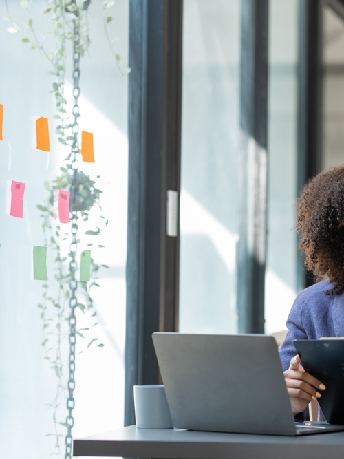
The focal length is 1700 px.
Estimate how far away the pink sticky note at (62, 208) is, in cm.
399.4
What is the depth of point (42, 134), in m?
3.91
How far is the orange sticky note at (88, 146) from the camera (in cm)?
409.9
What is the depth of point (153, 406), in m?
3.50
